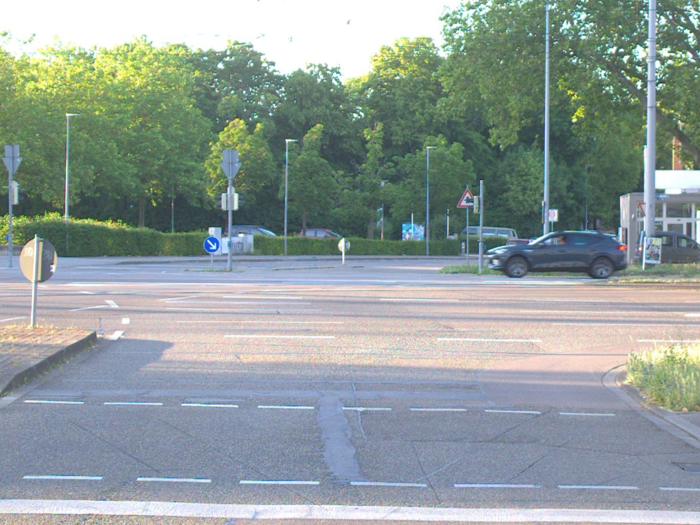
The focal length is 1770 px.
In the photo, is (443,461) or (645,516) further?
(443,461)

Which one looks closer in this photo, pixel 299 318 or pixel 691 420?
pixel 691 420

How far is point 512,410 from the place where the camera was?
16.4 meters

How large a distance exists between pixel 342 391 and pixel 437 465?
16.6ft

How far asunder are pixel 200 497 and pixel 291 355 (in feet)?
36.6

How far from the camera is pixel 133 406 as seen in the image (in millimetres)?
15738

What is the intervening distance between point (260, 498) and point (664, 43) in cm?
5709

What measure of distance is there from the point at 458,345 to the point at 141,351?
467cm

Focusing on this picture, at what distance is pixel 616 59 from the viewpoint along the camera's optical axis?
64201 mm

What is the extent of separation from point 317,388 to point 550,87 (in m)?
49.3

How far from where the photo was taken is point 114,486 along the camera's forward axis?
11.1 meters

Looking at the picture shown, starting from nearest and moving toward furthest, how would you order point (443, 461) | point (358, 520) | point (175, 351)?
point (358, 520)
point (443, 461)
point (175, 351)

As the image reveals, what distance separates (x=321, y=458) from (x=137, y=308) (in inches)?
720

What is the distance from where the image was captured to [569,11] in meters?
65.7

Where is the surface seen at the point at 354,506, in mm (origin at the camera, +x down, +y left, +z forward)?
(1435, -26, 10527)

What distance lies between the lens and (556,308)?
32.1m

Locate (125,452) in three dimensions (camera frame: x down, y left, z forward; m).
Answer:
(1.34, 1.61, 12.67)

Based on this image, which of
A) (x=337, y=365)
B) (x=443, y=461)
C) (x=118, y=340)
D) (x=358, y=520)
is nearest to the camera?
(x=358, y=520)

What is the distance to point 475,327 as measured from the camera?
2759cm

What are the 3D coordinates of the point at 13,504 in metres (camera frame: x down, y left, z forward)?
(1.39, 1.94, 10.23)

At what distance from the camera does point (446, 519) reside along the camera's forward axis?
398 inches

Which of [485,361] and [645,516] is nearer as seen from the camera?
[645,516]

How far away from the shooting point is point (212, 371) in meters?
19.3
